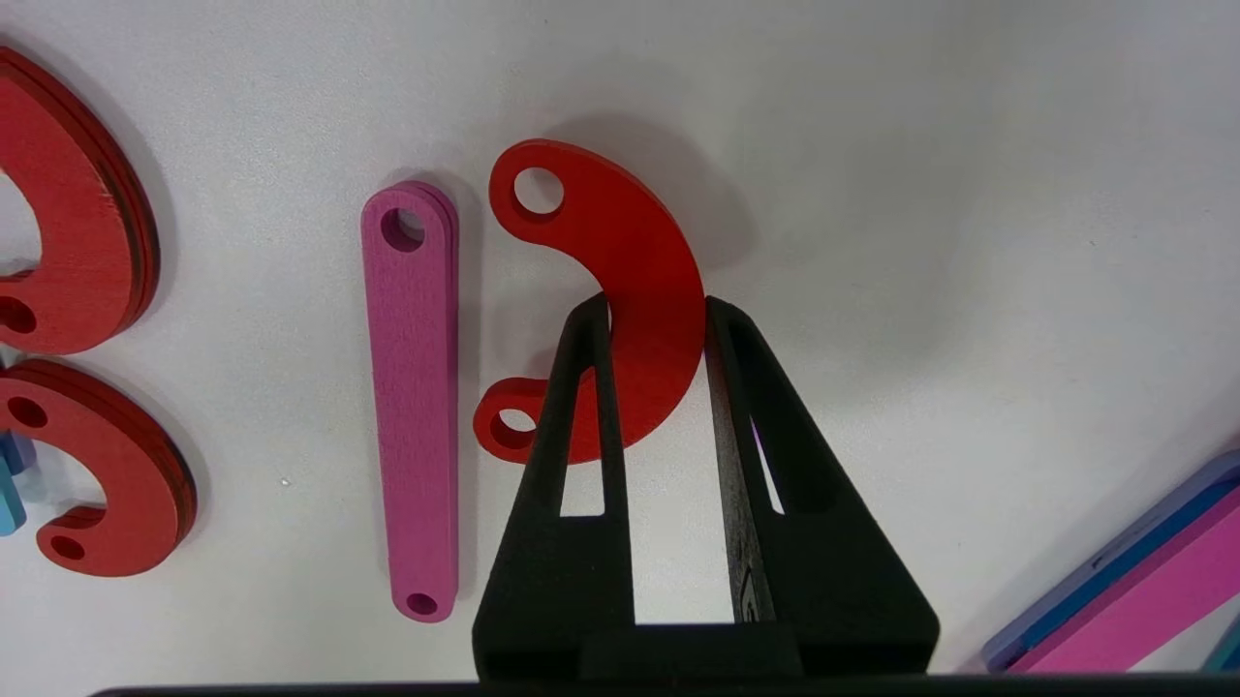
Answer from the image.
The photo places the pink bar at (416,386) at a depth of 14.4 centimeters.
The estimated width of the pink bar at (416,386) is 1.9 centimeters.
The distance from the camera to the red curve at (629,291) is 12.1 centimeters.
